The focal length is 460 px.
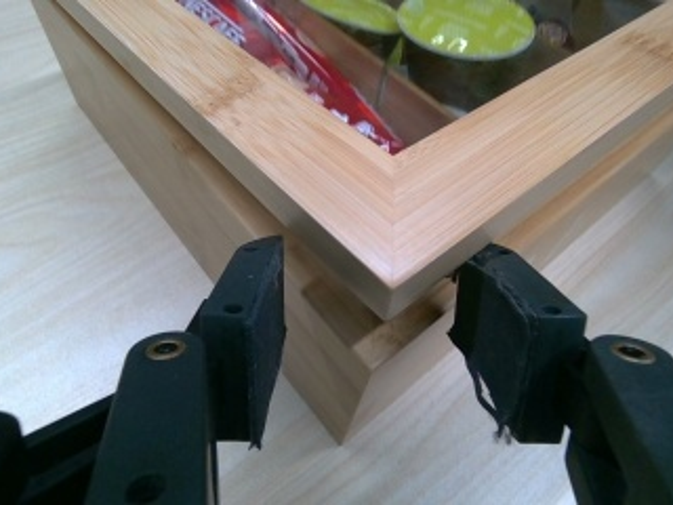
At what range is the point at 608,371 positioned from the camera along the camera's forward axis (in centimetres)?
6.2

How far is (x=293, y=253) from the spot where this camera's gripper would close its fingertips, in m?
0.023

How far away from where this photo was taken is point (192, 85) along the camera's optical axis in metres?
0.101

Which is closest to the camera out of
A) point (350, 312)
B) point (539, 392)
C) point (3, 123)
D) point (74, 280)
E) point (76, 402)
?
point (539, 392)

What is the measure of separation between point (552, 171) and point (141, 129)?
0.431 ft

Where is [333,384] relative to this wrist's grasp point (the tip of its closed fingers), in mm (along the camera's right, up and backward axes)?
(-10, -26, -1)

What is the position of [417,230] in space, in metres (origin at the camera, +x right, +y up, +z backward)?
(0.015, 0.004, -0.083)

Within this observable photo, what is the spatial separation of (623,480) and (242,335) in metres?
0.056

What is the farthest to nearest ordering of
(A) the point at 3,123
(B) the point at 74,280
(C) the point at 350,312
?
1. (A) the point at 3,123
2. (B) the point at 74,280
3. (C) the point at 350,312

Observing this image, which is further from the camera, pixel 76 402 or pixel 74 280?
pixel 74 280

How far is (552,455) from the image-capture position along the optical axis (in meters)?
0.164

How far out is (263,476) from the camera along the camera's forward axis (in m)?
0.153

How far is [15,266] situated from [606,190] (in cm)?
23.5

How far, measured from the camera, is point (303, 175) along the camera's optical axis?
88mm

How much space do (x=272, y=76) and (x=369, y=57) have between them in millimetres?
75

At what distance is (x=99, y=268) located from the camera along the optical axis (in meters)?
0.194

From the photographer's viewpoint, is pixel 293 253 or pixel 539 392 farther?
pixel 293 253

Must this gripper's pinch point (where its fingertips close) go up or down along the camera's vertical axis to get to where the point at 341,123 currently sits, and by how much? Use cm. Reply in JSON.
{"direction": "up", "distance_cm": 3.4}

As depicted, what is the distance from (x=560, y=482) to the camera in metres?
0.159

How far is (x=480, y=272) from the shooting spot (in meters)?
0.084

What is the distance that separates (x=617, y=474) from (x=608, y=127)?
0.076m

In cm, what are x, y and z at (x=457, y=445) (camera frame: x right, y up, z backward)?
(4.4, -6.9, -16.4)

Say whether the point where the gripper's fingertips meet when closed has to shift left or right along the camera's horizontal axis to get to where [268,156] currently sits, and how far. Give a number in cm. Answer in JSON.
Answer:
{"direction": "left", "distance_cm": 2.3}

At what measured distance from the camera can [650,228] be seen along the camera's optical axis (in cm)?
23.2

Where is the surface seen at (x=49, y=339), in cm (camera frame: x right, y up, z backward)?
(-11.1, -3.4, -17.4)

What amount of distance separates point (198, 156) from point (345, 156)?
48 mm

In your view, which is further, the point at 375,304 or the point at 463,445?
the point at 463,445
